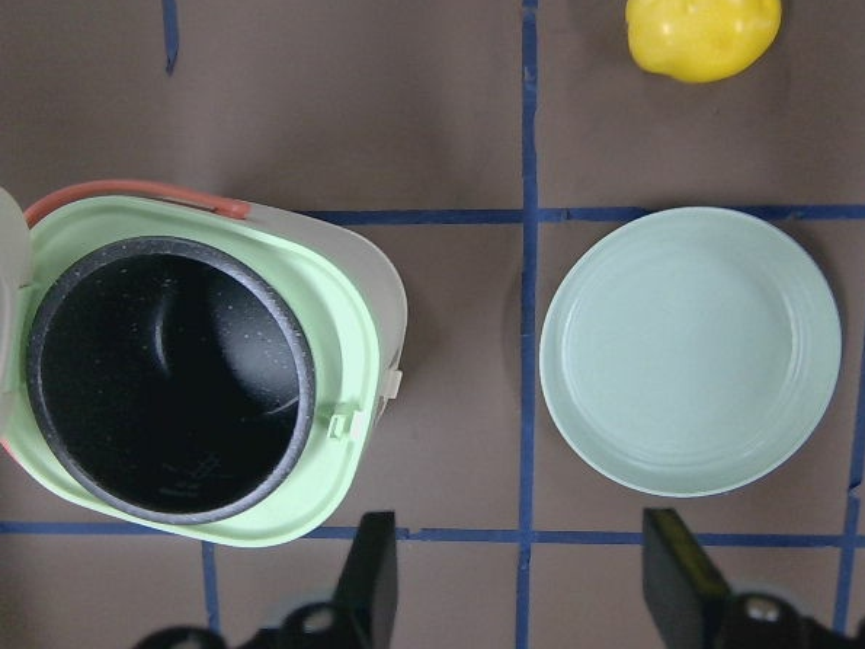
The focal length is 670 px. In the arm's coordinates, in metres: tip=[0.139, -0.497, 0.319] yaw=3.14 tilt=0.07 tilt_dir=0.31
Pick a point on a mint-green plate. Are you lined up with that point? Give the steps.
Mint-green plate: at (689, 349)
Where the gripper would land: (515, 328)
Offset right in the picture ~ 0.121 m
Offset up in the picture ~ -0.015 m
Picture right, in the arm's axes = (cos(yaw), sin(yaw)) = (cos(3.14), sin(3.14)) = (-1.000, 0.002)
Picture up, in the arm's axes = (-sin(yaw), cos(yaw)) = (-0.002, -1.000)
Move = offset right * picture right + offset up * picture up = 0.121 * (-1.000, 0.002) + (-0.015) * (-0.002, -1.000) = (-0.121, 0.015) m
New position = tip + move = (0.139, -0.497) + (-0.121, 0.015) = (0.018, -0.482) m
Length of the move = sqrt((-0.121)**2 + 0.015**2) = 0.122 m
Lined up (within 0.02 m)? 0.122 >= 0.02, so no
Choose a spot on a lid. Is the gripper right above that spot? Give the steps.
Lid: at (15, 233)
Where the gripper would land: (515, 328)
Offset right in the picture ~ -0.227 m
Offset up in the picture ~ 0.076 m
Picture right, in the arm's axes = (cos(yaw), sin(yaw)) = (cos(3.14), sin(3.14)) = (-1.000, 0.002)
Picture up, in the arm's axes = (-sin(yaw), cos(yaw)) = (-0.002, -1.000)
Move = offset right * picture right + offset up * picture up = -0.227 * (-1.000, 0.002) + 0.076 * (-0.002, -1.000) = (0.227, -0.076) m
New position = tip + move = (0.139, -0.497) + (0.227, -0.076) = (0.366, -0.573) m
Length of the move = sqrt(0.227**2 + (-0.076)**2) = 0.239 m
Lined up (within 0.02 m)? 0.239 >= 0.02, so no
